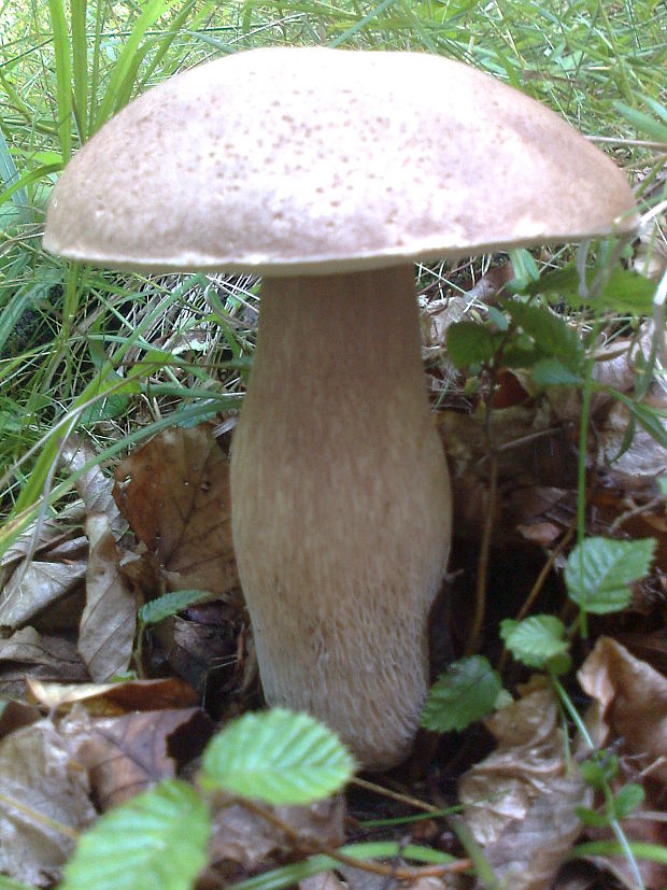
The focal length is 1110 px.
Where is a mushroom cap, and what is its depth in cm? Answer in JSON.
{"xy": [327, 168], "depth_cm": 22.4}
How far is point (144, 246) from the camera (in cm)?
22.9
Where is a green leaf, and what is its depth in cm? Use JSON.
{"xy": [277, 759], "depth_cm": 20.8}
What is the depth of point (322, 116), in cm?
23.1
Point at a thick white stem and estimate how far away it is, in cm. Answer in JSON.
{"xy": [343, 507], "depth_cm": 27.7}
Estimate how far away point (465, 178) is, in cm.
22.7
